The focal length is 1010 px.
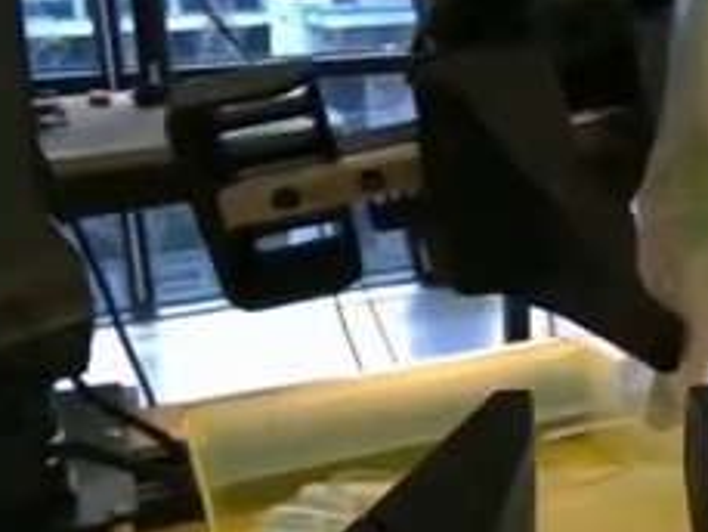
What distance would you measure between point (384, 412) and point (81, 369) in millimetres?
175

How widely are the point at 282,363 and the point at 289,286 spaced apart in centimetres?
283.3

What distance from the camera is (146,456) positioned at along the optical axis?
63.0 cm

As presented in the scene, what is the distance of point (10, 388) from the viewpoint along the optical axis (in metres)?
0.572

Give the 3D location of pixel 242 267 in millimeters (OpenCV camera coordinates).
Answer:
(-25, 0, 243)

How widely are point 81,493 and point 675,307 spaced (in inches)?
19.70

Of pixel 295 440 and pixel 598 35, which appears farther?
pixel 295 440

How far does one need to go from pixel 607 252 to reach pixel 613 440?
1.560 ft

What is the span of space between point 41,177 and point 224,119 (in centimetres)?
34.8

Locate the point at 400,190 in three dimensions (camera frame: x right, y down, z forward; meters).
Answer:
(0.012, -0.018, 0.233)

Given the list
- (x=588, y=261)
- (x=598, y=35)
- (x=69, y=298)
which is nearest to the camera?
(x=588, y=261)

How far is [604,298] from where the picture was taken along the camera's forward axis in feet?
0.573

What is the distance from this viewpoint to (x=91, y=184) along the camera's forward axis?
1004 mm

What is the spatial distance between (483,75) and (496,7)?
3.0 cm

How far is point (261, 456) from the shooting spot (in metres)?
0.600

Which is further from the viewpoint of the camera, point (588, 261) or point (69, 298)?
point (69, 298)

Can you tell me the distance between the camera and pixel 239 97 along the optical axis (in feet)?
0.752

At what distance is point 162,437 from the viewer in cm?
63.8

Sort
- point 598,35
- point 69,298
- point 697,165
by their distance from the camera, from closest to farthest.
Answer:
point 697,165, point 598,35, point 69,298

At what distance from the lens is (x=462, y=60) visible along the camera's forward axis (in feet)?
0.674

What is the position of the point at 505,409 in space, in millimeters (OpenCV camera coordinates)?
(15, 14, 98)

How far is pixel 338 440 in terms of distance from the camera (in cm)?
61.5
